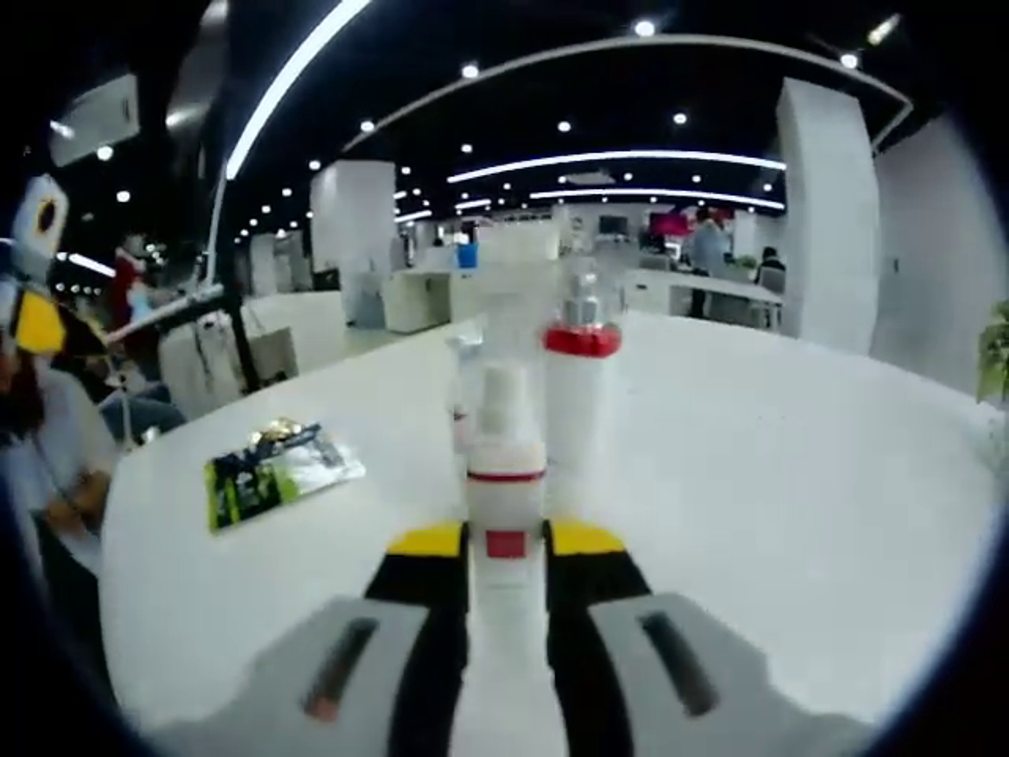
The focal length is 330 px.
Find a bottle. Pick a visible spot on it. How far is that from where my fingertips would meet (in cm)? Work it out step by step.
Where the fingertips would meet: at (533, 509), depth ≈ 12.8 cm
Bottle: at (584, 338), depth ≈ 15.8 cm
Ahead = object depth - fingertip depth = 15.8 - 12.8 = 3.0 cm
Right of the fingertips ≈ 2.7 cm
Down from the fingertips ≈ -7.3 cm
Distance = √(ahead² + right² + down²) = √(3.0² + 2.7² + (-7.3)²) = 8.3 cm
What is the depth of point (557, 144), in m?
4.038
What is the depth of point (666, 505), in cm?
21.1
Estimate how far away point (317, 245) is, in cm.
401.3
